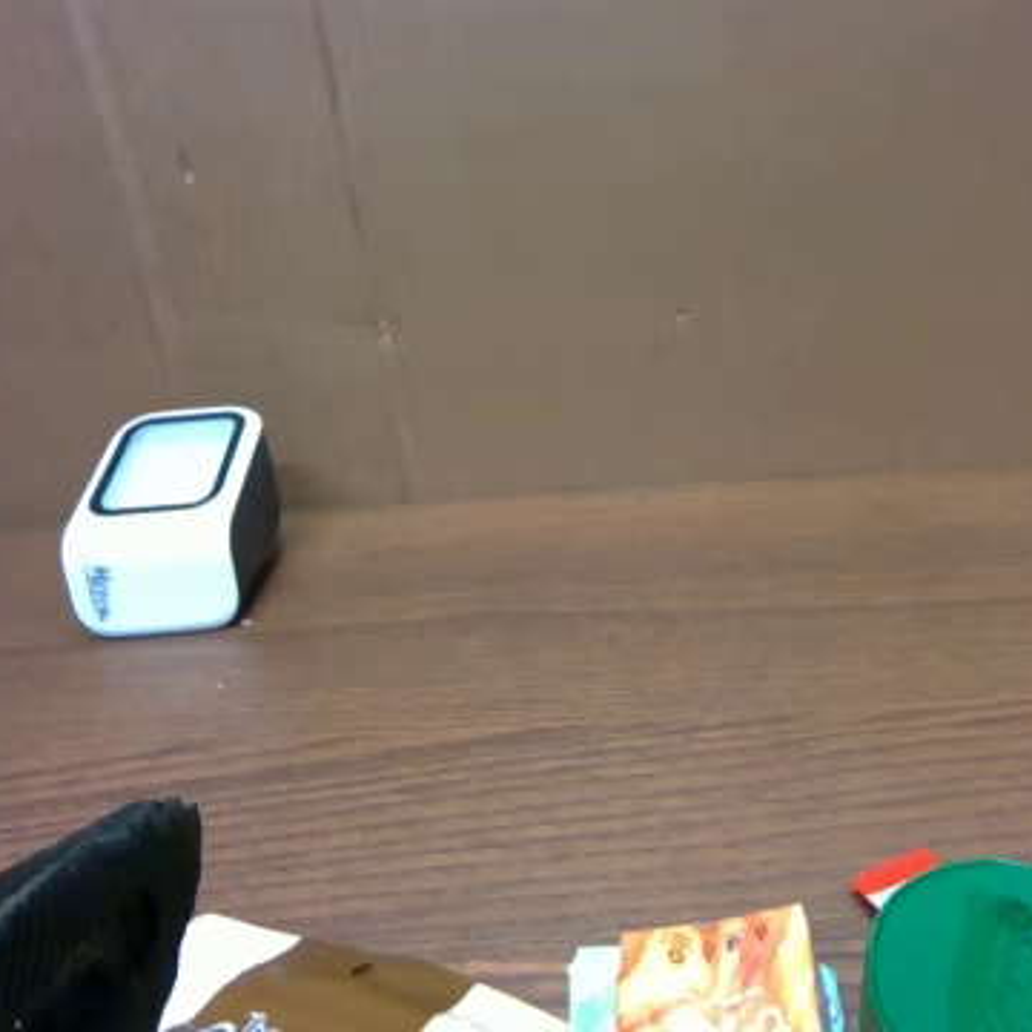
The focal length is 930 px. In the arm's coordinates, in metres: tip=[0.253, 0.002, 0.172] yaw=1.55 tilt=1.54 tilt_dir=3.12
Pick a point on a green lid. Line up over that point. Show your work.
Green lid: at (981, 956)
Spot straight below the gripper: below the image
Error right in the image ≈ 0.064 m
Error up in the image ≈ 0.064 m
Image right, in the arm's axes = (cos(yaw), sin(yaw)) = (cos(1.55), sin(1.55)) = (0.021, 1.000)
Image up, in the arm's axes = (-sin(yaw), cos(yaw)) = (-1.000, 0.021)
Move = error right * image right + error up * image up = 0.064 * (0.021, 1.000) + 0.064 * (-1.000, 0.021) = (-0.063, 0.065) m
New position = tip + move = (0.253, 0.002) + (-0.063, 0.065) = (0.190, 0.067) m
Length of the move = sqrt((-0.063)^2 + 0.065^2) = 0.091 m
Lined up before the move (within 0.02 m)? 0.091 >= 0.02, so no
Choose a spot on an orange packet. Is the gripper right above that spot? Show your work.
Orange packet: at (720, 976)
Spot straight below the gripper: below the image
Error right in the image ≈ 0.009 m
Error up in the image ≈ 0.086 m
Image right, in the arm's axes = (cos(yaw), sin(yaw)) = (cos(1.55), sin(1.55)) = (0.021, 1.000)
Image up, in the arm's axes = (-sin(yaw), cos(yaw)) = (-1.000, 0.021)
Move = error right * image right + error up * image up = 0.009 * (0.021, 1.000) + 0.086 * (-1.000, 0.021) = (-0.086, 0.011) m
New position = tip + move = (0.253, 0.002) + (-0.086, 0.011) = (0.167, 0.013) m
Length of the move = sqrt((-0.086)^2 + 0.011^2) = 0.087 m
Lined up (within 0.02 m)? 0.087 >= 0.02, so no
